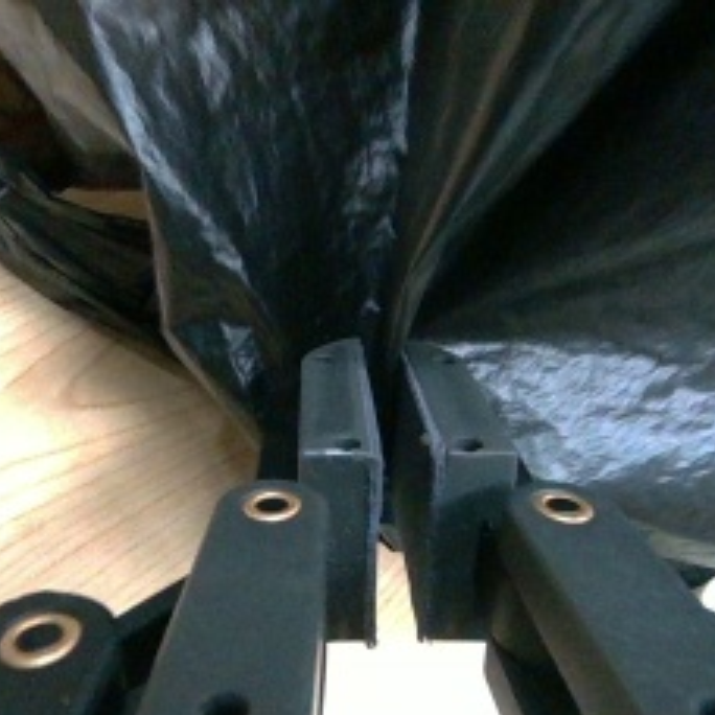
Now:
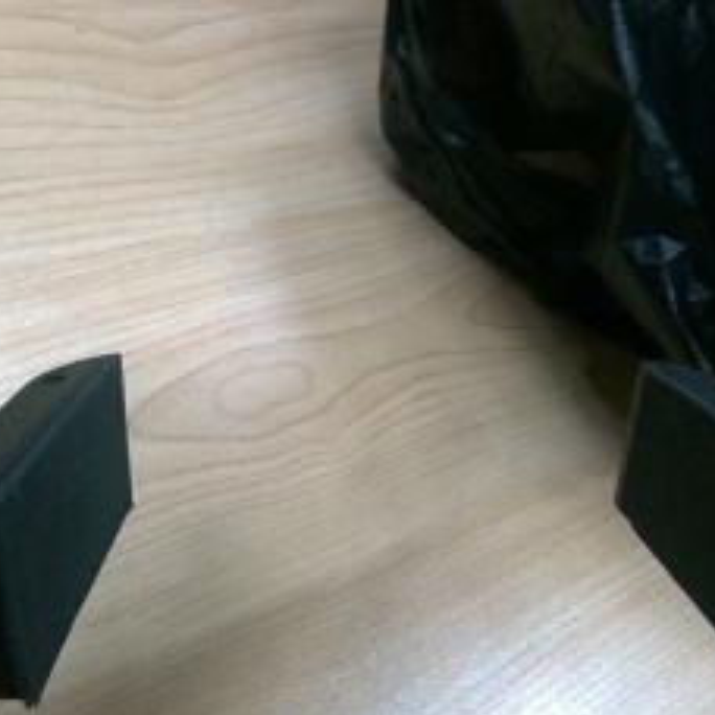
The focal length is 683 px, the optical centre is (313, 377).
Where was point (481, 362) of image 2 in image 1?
[82, 460]
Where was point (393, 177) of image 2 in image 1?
out of view
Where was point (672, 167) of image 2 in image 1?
[211, 238]
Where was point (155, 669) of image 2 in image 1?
out of view
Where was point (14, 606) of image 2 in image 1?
on the gripper
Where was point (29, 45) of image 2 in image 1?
out of view
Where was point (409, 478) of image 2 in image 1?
out of view
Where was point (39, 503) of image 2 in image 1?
on the gripper
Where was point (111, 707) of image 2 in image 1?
out of view
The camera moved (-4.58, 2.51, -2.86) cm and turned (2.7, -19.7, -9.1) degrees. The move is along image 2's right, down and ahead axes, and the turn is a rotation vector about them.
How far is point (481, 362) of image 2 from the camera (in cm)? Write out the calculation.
Match in image 1: (82, 460)
Lens distortion: small
Corrected for the turn = (82, 460) rotated by (-2.7, 19.7, 9.1) degrees = (312, 470)
Disparity in x = 312 - 481 = -169 px
Pixels from centre = 312 - 313 = -1 px
Depth = (focal length * move right - pixels from centre * move ahead) / disparity = (683 * (-4.58) - (-1) * (-2.86)) / (-169) = (-3128.14 - 2.86) / (-169) = -3131 / (-169) = 18.5 cm
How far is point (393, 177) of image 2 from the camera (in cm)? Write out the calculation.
Match in image 1: out of view, so can't triangulate
Depth ≈ 20.8 cm
